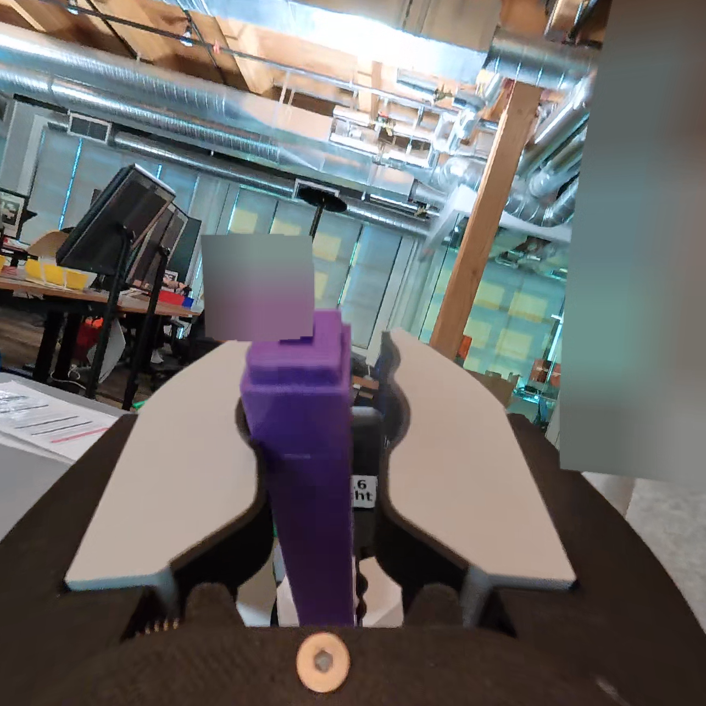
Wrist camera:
I'm trying to figure out if the spot at (222, 363) or the spot at (71, 274) is closer to the camera. Which? Answer: The spot at (222, 363).
Need the camera-distance difference: the spot at (431, 152) minus the spot at (310, 413). Answer: About 4.30 metres.
Hey, which is nearer the camera, the spot at (301, 29) or the spot at (554, 233)? Answer: The spot at (301, 29).
Report the depth value at the spot at (272, 106). Answer: About 4.76 metres.
Any idea how far the spot at (301, 29) is from the spot at (554, 233)? Answer: About 2.97 metres.
